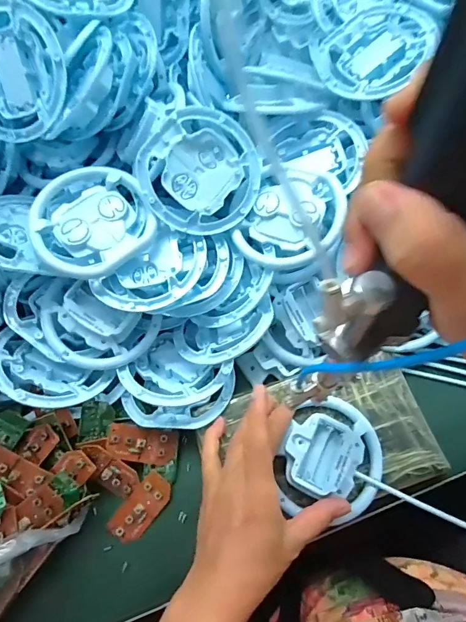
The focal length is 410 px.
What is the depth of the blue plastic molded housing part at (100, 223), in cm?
35.2
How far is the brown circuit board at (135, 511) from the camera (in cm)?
36.0
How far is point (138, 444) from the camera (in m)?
0.36
